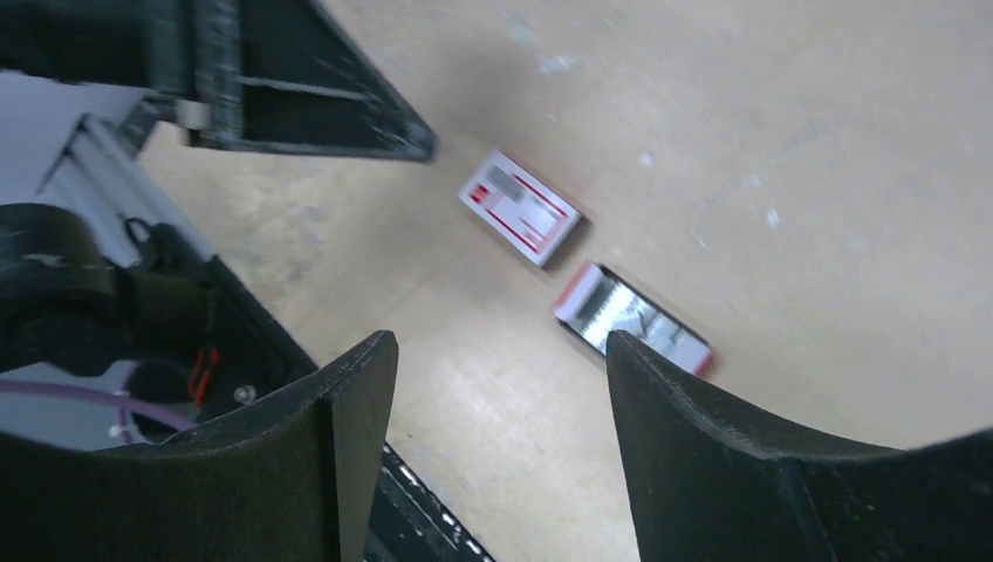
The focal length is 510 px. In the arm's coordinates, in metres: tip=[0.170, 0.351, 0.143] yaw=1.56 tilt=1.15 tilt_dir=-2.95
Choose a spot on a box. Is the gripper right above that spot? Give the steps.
Box: at (512, 199)
Where the gripper would land: (609, 366)
Offset right in the picture: about -0.046 m
Offset up in the picture: about 0.095 m
Picture right, in the arm's axes = (cos(yaw), sin(yaw)) = (cos(1.56), sin(1.56)) = (0.011, 1.000)
Picture up, in the arm's axes = (-sin(yaw), cos(yaw)) = (-1.000, 0.011)
Move = offset right * picture right + offset up * picture up = -0.046 * (0.011, 1.000) + 0.095 * (-1.000, 0.011) = (-0.096, -0.045) m
Goal = tip + move = (0.170, 0.351) + (-0.096, -0.045) = (0.074, 0.306) m
Length of the move = sqrt((-0.096)^2 + (-0.045)^2) = 0.106 m
Lined up (within 0.02 m)? 0.106 >= 0.02, so no
